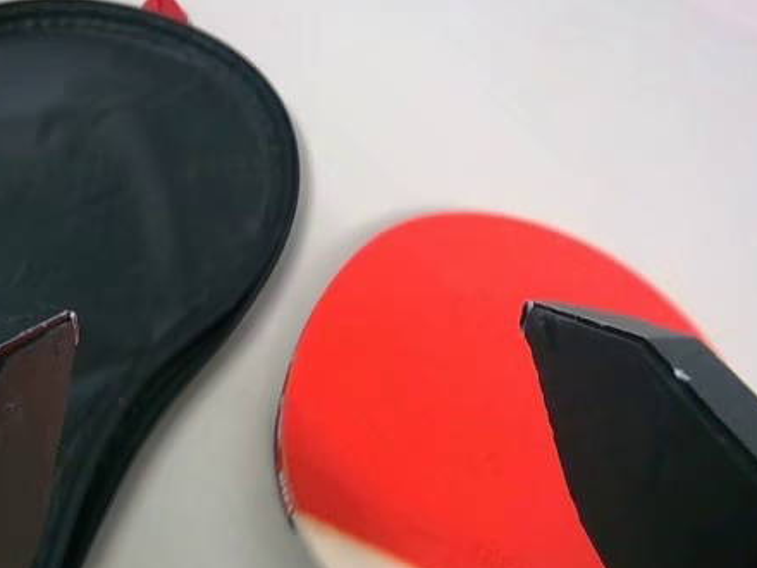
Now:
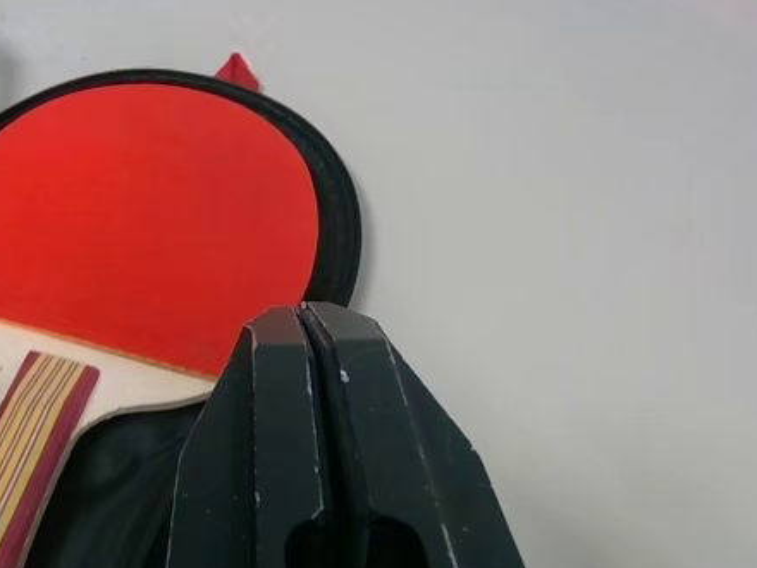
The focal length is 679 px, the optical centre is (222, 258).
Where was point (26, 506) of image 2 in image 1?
out of view
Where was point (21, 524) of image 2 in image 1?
out of view
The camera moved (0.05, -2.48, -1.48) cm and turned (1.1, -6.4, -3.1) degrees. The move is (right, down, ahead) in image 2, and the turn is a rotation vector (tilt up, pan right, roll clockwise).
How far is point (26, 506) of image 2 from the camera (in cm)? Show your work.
In image 1: out of view, so can't triangulate
Depth by eye ≈ 19.0 cm
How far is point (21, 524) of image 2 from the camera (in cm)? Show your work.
In image 1: out of view, so can't triangulate
Depth by eye ≈ 18.7 cm
